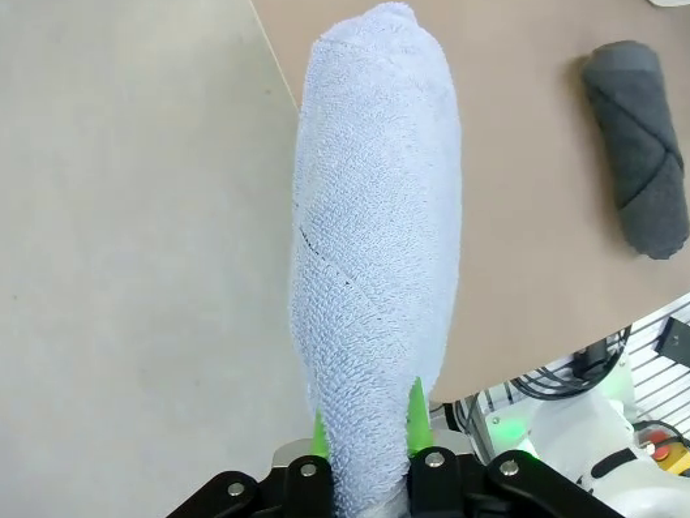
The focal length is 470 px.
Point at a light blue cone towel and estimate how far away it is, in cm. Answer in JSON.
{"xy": [376, 260], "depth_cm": 13.6}
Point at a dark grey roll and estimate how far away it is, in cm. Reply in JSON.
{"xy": [639, 146], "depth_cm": 34.7}
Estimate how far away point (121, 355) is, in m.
1.437
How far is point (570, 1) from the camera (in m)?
0.385
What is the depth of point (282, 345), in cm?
138.4
